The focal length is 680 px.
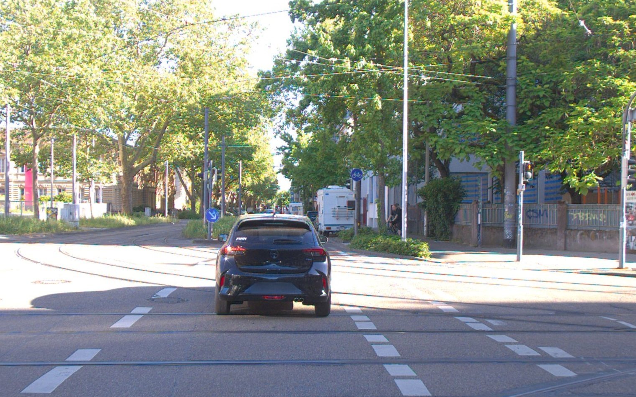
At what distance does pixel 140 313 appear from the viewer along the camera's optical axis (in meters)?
9.95

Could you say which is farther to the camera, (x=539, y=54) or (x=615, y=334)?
(x=539, y=54)

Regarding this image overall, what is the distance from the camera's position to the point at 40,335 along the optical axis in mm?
8201

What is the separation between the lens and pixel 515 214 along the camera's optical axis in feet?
90.1

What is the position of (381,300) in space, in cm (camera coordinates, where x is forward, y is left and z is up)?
(1168, -109, -167)

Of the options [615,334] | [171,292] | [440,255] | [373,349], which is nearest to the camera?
[373,349]

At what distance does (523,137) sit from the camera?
3175cm

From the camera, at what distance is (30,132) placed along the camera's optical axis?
140ft

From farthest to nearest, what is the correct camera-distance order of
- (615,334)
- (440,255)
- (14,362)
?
(440,255) → (615,334) → (14,362)

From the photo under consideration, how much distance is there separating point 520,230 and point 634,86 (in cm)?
646

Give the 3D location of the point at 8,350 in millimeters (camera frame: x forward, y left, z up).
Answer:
(7397, 3448, -1619)

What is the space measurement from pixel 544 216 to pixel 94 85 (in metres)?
24.6

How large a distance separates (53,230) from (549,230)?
1041 inches

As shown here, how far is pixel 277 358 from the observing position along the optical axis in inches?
281

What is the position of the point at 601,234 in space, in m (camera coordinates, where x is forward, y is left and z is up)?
(25.74, -10.60, -1.29)

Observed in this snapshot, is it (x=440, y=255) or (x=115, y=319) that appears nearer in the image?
(x=115, y=319)

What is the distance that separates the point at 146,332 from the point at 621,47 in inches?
889

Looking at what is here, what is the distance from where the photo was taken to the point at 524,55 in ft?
91.4

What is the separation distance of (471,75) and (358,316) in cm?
2379

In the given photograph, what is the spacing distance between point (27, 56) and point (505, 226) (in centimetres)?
2853

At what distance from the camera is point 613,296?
1259 centimetres

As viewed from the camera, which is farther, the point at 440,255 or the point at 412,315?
the point at 440,255

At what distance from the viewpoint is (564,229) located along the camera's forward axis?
1049 inches
